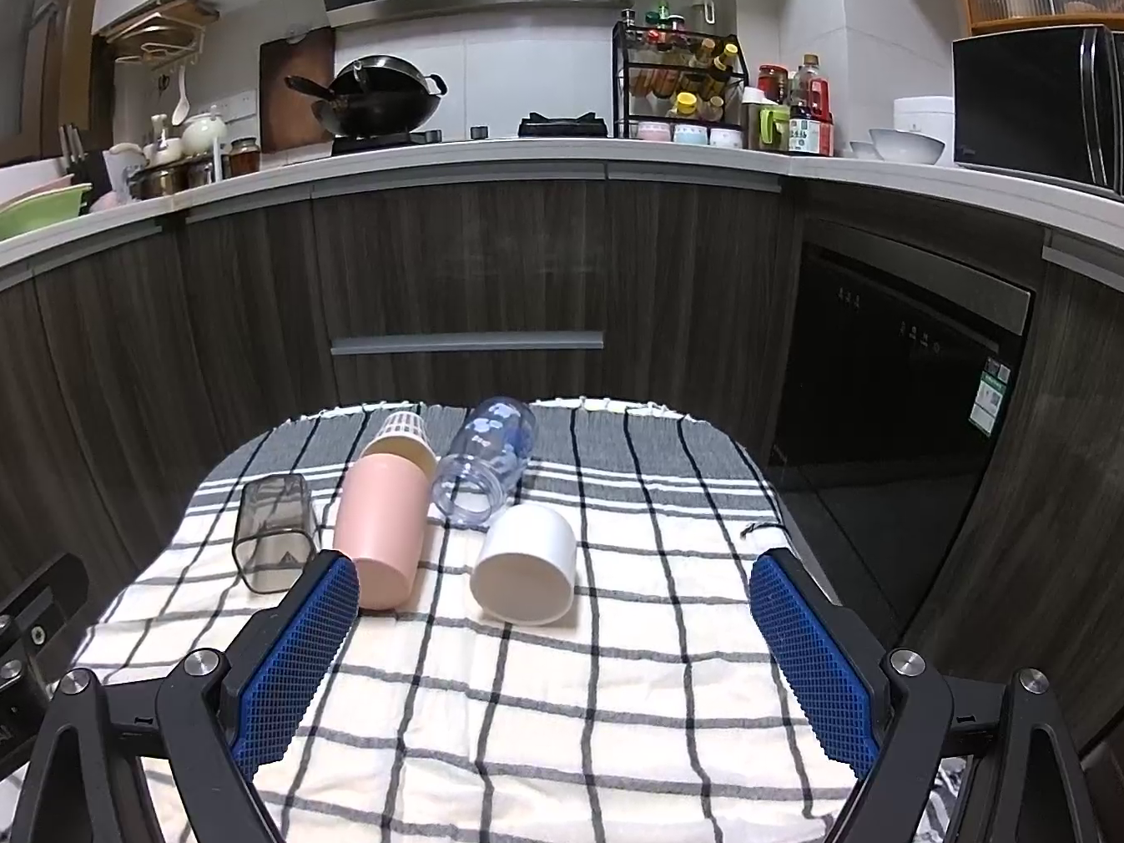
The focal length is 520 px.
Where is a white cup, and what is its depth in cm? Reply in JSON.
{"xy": [525, 570], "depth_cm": 31.2}
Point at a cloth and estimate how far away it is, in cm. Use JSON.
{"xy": [627, 759], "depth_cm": 23.5}
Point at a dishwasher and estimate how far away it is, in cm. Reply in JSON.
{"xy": [904, 352], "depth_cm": 61.5}
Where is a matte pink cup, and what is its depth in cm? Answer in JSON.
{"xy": [385, 492], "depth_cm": 36.5}
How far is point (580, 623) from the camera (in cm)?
33.4
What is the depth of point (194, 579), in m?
0.341
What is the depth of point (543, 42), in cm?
122.0
